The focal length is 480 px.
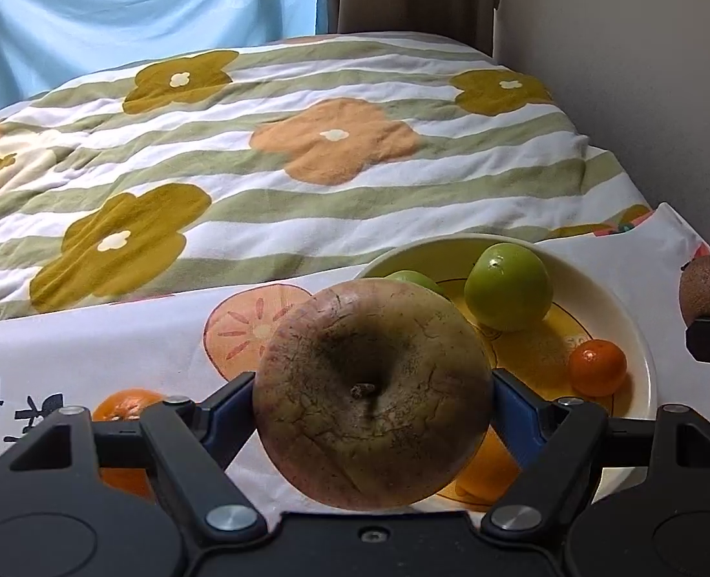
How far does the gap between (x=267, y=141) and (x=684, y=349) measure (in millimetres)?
720

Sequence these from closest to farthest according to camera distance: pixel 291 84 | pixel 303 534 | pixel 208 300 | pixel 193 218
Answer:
pixel 303 534, pixel 208 300, pixel 193 218, pixel 291 84

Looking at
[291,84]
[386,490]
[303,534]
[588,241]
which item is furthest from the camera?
[291,84]

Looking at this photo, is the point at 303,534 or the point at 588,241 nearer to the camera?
the point at 303,534

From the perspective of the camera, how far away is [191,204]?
687 millimetres

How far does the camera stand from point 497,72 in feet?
3.272

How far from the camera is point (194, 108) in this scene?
910 millimetres

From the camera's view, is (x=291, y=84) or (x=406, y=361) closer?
(x=406, y=361)

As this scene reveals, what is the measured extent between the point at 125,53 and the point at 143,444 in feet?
5.115

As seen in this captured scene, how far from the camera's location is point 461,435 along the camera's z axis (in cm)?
11.5

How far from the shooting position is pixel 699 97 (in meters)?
0.667

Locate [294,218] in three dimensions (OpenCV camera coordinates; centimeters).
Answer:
(-8.5, -9.8, 66.9)

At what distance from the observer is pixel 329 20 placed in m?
1.327

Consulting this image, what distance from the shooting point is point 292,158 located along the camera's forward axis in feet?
2.524

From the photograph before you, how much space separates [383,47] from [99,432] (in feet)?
3.794

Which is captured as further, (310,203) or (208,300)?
(310,203)

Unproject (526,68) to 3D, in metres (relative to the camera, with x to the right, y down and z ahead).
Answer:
(0.479, -0.617, 1.195)

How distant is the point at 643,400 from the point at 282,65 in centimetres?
101.9

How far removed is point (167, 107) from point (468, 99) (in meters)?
0.636

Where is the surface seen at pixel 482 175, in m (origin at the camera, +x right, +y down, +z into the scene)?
(0.204, -0.181, 0.739)

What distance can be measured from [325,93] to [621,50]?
0.650m

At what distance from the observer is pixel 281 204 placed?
68.8 cm

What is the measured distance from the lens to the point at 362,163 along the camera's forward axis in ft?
2.509
